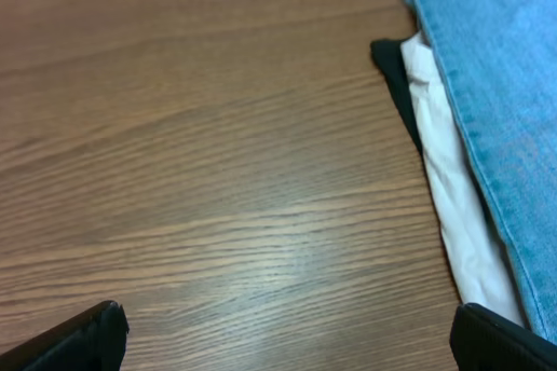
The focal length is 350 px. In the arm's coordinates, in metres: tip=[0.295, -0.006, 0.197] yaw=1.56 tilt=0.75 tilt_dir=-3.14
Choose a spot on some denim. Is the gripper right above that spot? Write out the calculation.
Denim: at (537, 57)
Where the gripper would land: (292, 312)
Offset right in the picture ≈ 0.205 m
Offset up in the picture ≈ 0.204 m
Picture right, in the arm's axes = (cos(yaw), sin(yaw)) = (cos(1.56), sin(1.56)) = (0.011, 1.000)
Picture up, in the arm's axes = (-sin(yaw), cos(yaw)) = (-1.000, 0.011)
Move = offset right · picture right + offset up · picture up = 0.205 · (0.011, 1.000) + 0.204 · (-1.000, 0.011) = (-0.202, 0.207) m
Target = tip + move = (0.295, -0.006) + (-0.202, 0.207) = (0.093, 0.201) m
Distance to move = √((-0.202)² + 0.207²) = 0.289 m
Lined up (within 0.02 m)? 0.289 ≥ 0.02, so no
